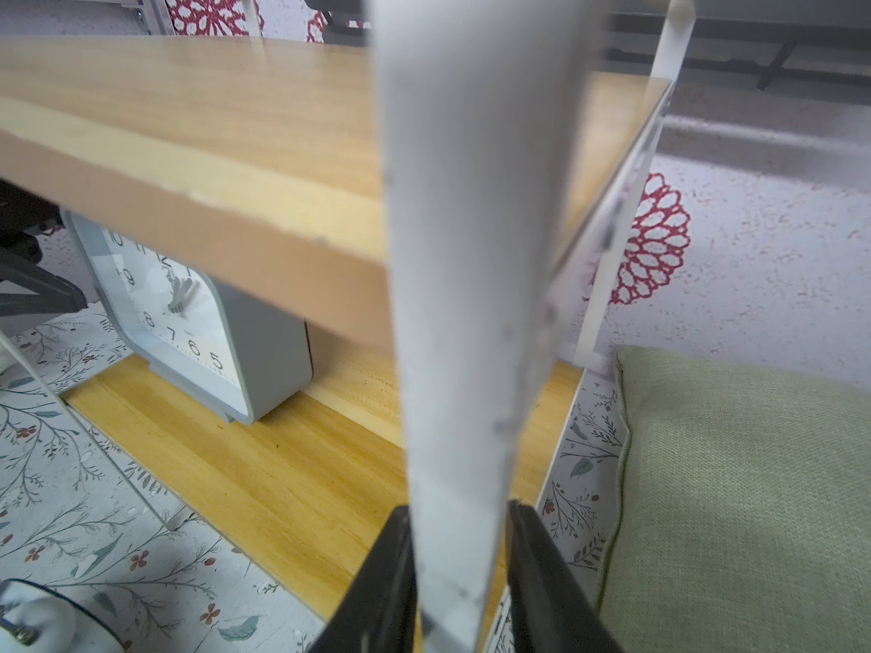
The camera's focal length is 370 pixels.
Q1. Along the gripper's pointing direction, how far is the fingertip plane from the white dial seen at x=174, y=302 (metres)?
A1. 0.134 metres more.

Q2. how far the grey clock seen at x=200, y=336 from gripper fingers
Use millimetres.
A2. About 207 millimetres from the grey clock seen at x=200, y=336.

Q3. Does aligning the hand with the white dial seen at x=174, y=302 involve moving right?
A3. No.

